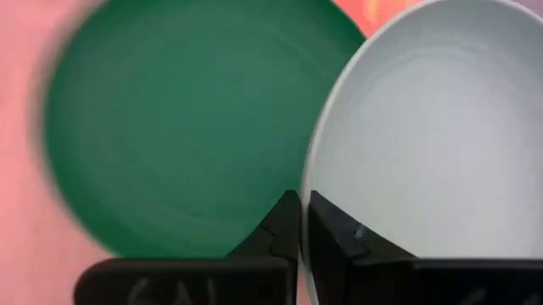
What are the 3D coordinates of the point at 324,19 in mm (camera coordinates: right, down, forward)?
(46, -120, 245)

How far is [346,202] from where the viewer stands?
0.131 m

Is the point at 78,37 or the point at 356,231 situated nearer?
the point at 356,231

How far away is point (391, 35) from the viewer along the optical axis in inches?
4.91

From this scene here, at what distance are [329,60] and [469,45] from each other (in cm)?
11.2

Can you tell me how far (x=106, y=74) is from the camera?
0.679ft

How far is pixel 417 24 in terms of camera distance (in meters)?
0.130

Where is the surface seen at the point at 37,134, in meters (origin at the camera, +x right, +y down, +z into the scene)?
(-0.186, -0.016, 0.215)

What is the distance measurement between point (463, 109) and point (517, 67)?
0.040 meters

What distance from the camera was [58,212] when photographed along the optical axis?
0.200 meters

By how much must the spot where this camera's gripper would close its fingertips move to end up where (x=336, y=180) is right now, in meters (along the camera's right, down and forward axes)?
(0.019, -0.006, 0.019)

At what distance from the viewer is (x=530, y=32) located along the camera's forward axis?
0.470 ft

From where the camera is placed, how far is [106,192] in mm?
188

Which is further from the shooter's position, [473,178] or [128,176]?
[128,176]

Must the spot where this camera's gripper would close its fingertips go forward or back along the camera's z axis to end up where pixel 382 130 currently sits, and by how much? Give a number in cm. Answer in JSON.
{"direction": "forward", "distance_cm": 2.7}

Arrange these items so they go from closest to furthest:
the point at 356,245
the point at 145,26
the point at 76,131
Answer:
1. the point at 356,245
2. the point at 76,131
3. the point at 145,26

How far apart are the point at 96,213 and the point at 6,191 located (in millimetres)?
83

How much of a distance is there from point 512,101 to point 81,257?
0.966 feet

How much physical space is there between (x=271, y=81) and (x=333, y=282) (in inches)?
7.70

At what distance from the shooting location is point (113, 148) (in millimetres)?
200

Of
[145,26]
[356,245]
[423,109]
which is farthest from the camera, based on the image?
[145,26]

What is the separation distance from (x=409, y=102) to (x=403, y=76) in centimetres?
1.3

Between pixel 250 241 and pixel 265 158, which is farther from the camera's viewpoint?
pixel 265 158

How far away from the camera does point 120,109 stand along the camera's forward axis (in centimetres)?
21.0

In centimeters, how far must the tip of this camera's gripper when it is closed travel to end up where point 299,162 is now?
11.7

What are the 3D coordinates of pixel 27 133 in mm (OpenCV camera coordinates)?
(-193, -16, 214)

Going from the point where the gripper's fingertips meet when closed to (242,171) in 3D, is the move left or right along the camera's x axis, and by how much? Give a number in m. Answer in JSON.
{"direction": "left", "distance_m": 0.035}
